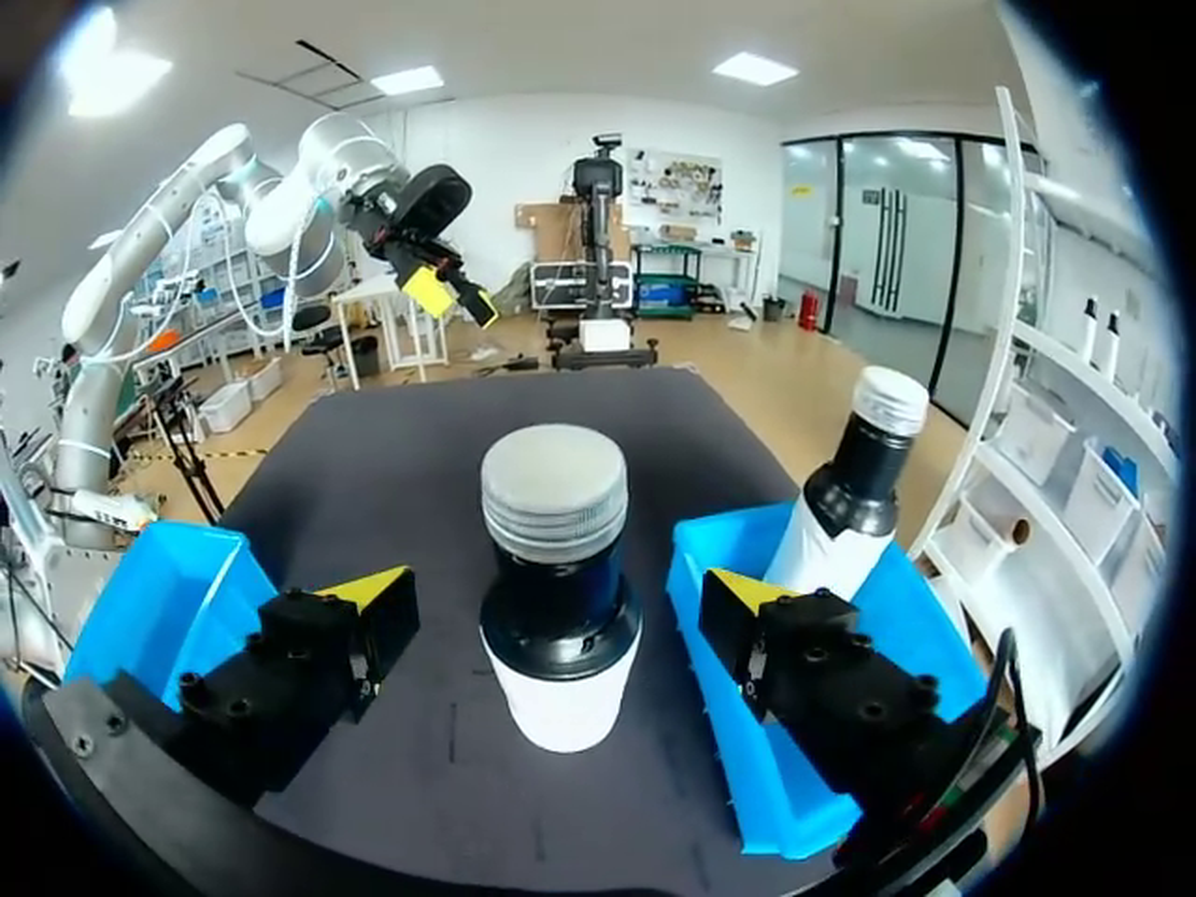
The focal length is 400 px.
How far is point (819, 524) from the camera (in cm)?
17.2
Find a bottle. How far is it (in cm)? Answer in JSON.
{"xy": [841, 527], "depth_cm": 16.0}
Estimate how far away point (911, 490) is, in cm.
144.2
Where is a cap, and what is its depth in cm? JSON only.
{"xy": [554, 477], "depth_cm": 9.9}
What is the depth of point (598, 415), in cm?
53.2
